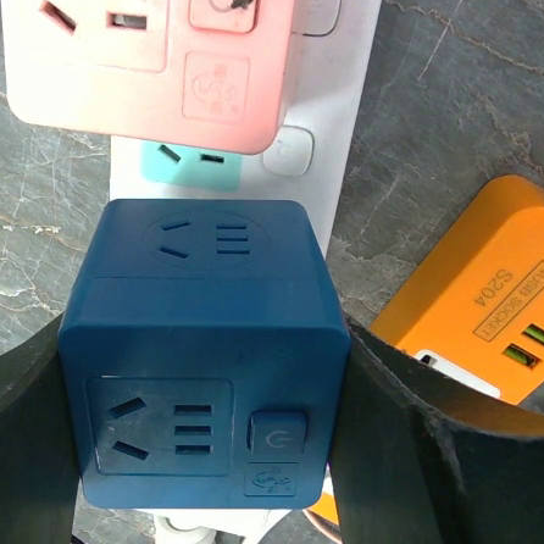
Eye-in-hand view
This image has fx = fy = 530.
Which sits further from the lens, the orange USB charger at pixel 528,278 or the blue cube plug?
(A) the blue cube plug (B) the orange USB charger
B
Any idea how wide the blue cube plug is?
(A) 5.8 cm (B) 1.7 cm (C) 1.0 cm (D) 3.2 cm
A
